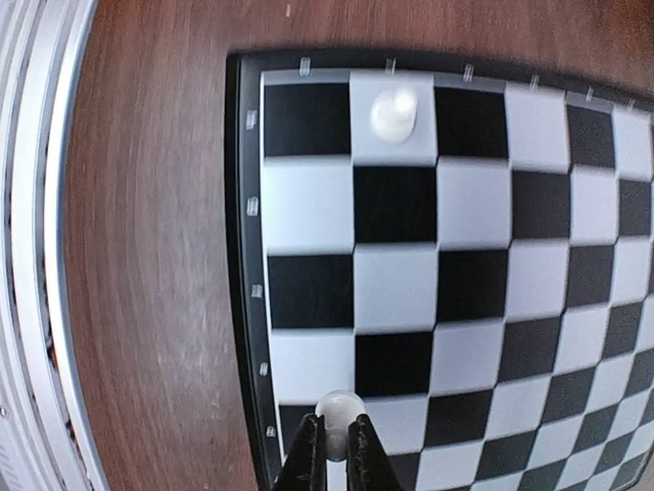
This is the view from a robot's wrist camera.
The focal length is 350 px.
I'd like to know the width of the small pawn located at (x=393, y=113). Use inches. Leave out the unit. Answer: 0.6
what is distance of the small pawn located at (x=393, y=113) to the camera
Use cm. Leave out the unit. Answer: 11.6
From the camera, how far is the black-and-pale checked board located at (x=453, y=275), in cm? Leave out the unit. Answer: 12.6
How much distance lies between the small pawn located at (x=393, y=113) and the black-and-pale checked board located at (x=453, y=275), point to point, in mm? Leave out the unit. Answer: 64
